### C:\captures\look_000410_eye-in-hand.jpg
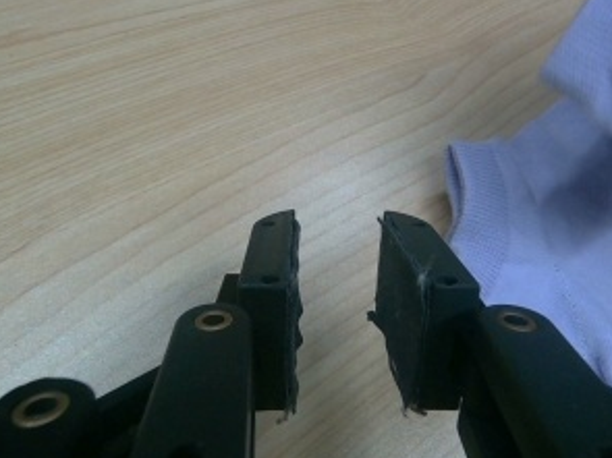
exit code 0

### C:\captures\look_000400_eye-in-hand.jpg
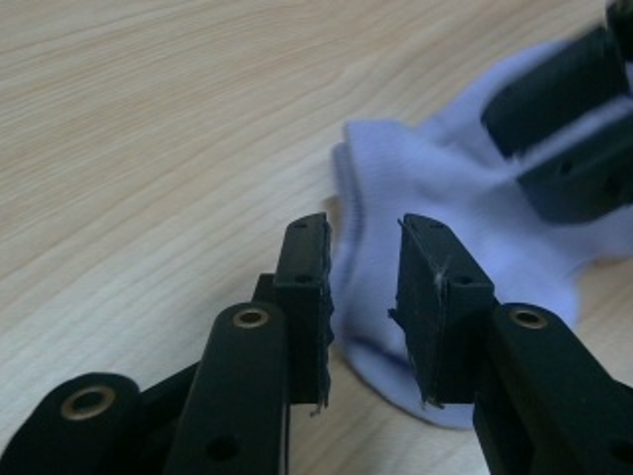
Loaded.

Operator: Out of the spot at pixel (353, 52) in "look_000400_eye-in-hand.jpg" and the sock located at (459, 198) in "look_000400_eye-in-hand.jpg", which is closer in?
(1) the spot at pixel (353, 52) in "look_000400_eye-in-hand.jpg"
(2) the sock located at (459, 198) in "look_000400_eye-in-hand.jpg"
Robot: (2) the sock located at (459, 198) in "look_000400_eye-in-hand.jpg"
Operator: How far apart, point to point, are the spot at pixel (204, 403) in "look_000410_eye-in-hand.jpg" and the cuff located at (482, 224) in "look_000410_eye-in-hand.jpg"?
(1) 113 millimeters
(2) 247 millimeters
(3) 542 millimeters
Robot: (1) 113 millimeters
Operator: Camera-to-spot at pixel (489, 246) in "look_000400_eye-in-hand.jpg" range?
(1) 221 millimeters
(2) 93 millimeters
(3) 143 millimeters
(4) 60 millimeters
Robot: (3) 143 millimeters
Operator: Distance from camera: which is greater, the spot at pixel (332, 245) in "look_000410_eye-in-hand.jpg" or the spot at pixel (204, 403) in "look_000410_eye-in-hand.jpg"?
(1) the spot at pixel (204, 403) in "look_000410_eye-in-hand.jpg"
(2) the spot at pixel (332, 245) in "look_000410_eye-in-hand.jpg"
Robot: (2) the spot at pixel (332, 245) in "look_000410_eye-in-hand.jpg"
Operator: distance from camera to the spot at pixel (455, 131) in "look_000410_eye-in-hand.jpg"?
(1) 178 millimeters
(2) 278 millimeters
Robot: (1) 178 millimeters
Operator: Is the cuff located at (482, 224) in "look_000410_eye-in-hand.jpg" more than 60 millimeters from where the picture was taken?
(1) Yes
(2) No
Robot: (1) Yes
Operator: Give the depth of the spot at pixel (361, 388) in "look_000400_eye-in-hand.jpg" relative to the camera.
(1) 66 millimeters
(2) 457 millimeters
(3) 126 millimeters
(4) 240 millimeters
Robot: (3) 126 millimeters
